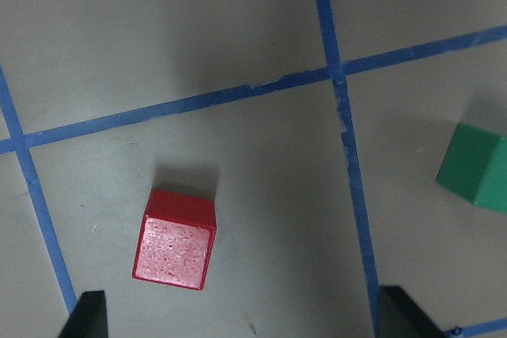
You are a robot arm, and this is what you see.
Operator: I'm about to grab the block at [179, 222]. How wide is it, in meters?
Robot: approximately 0.048m
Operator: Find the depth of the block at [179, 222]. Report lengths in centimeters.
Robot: approximately 29.2cm
